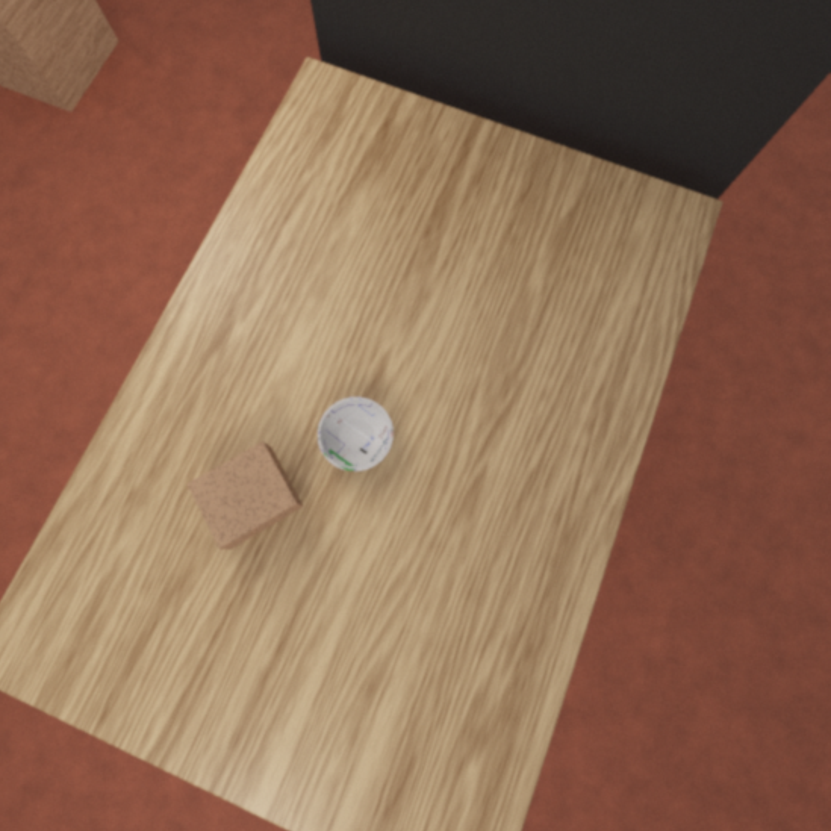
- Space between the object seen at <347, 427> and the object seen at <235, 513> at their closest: 0.047 meters
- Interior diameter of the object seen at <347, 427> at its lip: 0.078 meters
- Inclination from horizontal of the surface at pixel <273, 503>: 0 deg
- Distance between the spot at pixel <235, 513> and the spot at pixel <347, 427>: 0.152 meters
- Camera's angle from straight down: 14 deg
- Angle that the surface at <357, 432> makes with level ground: 0 deg
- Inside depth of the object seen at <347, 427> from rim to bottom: 0.020 meters
